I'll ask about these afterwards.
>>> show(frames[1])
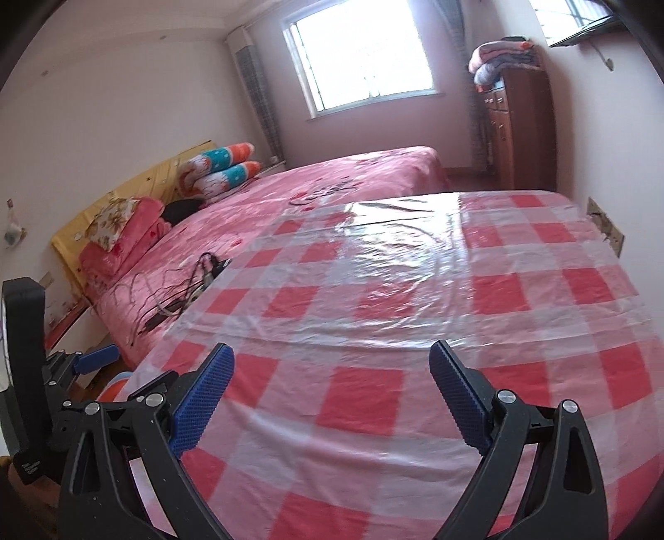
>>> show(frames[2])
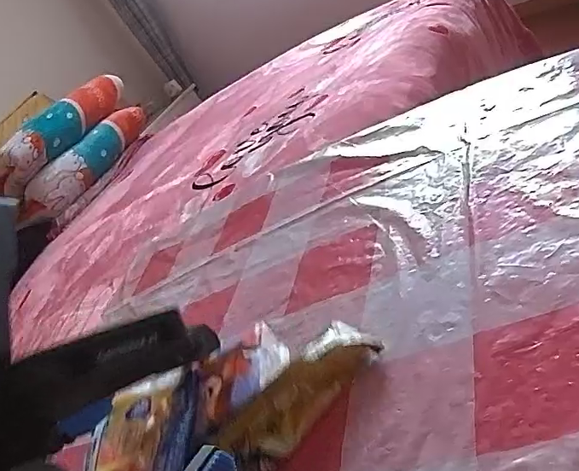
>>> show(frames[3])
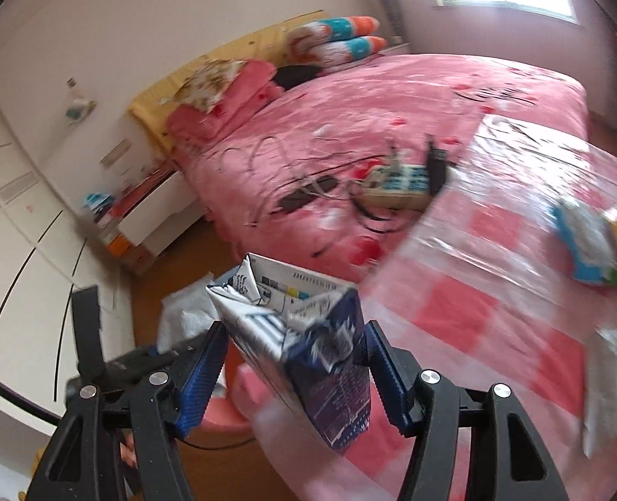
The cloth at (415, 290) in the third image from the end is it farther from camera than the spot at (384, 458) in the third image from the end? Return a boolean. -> True
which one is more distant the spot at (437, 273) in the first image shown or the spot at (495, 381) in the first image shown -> The spot at (437, 273) in the first image shown.
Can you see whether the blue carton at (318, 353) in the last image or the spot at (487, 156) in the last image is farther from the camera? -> The spot at (487, 156) in the last image.
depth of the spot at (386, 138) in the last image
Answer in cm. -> ~62.1 centimetres.
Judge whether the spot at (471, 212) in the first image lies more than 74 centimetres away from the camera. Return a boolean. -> False
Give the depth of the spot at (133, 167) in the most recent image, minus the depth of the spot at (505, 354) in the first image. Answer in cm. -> 137.8 centimetres.
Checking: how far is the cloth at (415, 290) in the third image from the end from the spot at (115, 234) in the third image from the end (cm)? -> ~169.4 centimetres.
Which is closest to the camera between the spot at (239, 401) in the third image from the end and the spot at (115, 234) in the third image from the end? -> The spot at (239, 401) in the third image from the end.
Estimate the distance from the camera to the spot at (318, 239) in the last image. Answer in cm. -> ~44.4 centimetres.
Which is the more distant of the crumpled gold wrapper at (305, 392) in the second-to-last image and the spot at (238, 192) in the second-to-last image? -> The spot at (238, 192) in the second-to-last image.
